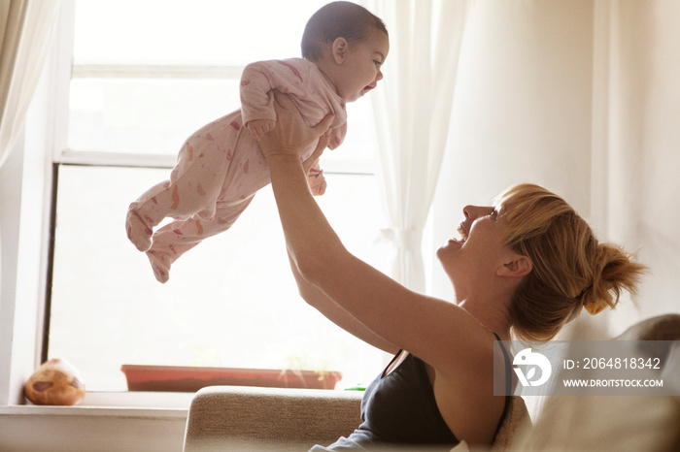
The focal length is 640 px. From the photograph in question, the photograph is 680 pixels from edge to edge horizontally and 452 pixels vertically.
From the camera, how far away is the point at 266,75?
1.36m

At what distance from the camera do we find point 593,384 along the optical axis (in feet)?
4.25

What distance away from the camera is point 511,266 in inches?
56.1

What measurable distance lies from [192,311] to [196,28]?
1.33 meters

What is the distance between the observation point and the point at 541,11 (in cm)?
258

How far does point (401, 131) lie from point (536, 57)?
62cm

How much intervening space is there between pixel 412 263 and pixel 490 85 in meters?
0.82

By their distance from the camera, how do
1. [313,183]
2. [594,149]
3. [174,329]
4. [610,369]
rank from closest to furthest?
[610,369], [313,183], [594,149], [174,329]

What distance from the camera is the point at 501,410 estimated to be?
1.32 m

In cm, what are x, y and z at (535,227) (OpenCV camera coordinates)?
(43, 0, 141)

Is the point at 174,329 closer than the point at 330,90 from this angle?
No

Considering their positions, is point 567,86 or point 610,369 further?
point 567,86

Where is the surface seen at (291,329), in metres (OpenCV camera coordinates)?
(-0.22, 0.47, 2.90)

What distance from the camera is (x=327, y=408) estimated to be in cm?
191

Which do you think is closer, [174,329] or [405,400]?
[405,400]

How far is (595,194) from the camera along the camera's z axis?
2396 mm

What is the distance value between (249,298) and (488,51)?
1503 mm

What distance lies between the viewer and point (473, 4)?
8.84 feet

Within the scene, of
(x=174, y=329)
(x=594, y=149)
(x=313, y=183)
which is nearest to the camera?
(x=313, y=183)

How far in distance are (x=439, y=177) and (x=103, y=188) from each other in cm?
152

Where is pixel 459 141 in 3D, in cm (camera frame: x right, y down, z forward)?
(51, -36, 272)

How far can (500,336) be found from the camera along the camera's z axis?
1463 mm

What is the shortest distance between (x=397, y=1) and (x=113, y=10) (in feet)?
4.48
